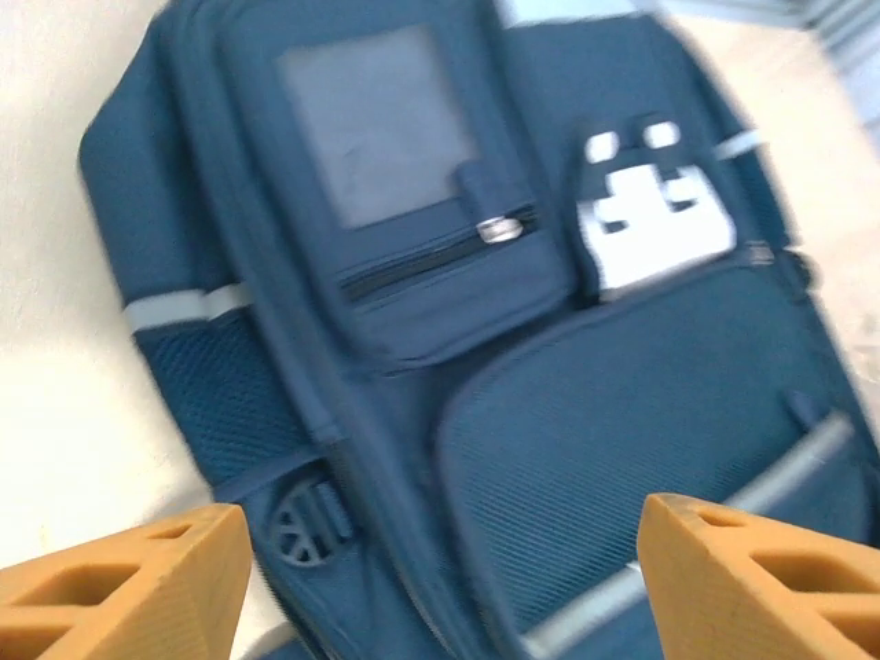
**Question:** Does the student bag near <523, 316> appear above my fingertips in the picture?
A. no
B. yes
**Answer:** B

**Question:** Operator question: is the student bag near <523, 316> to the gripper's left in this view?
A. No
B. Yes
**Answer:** A

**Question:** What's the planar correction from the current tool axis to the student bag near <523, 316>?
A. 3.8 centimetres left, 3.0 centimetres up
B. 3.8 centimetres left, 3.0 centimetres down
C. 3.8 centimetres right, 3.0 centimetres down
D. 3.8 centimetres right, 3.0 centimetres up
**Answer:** C

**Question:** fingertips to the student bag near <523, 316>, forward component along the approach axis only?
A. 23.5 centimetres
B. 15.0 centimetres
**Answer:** B

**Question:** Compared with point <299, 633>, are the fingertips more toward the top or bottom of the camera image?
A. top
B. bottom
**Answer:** A

